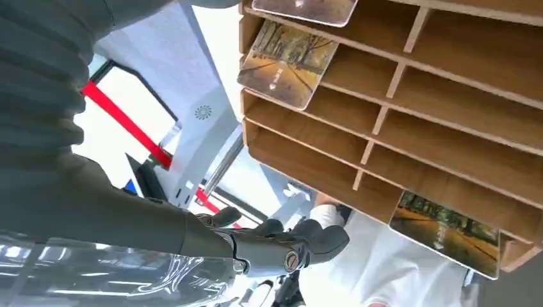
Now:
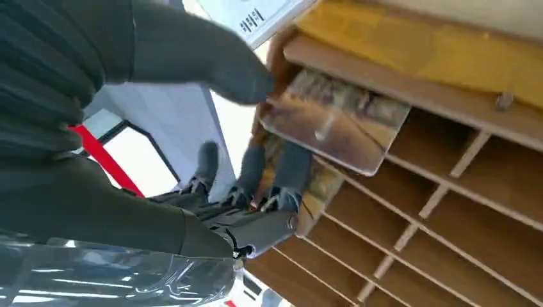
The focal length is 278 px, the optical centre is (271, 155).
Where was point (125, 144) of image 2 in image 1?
[115, 85]
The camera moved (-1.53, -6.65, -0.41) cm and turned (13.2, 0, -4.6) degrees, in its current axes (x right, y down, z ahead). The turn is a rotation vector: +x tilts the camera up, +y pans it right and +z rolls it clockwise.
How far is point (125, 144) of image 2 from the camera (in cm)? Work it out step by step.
In image 1: (115, 85)
Lens distortion: small
Corrected for the turn = (115, 85) rotated by (-13.2, 0, 4.6) degrees = (124, 139)
Parallax in y = 139 - 144 = -5 px, too small to triangulate
Depth by eye: about 306.9 cm
